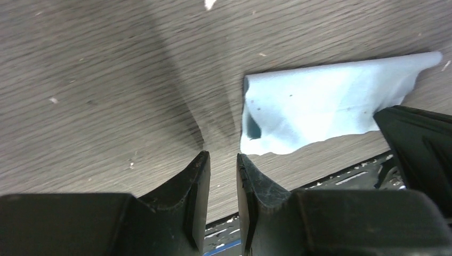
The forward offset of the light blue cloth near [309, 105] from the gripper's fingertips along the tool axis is 2.7 centimetres.
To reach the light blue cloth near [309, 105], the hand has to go right.
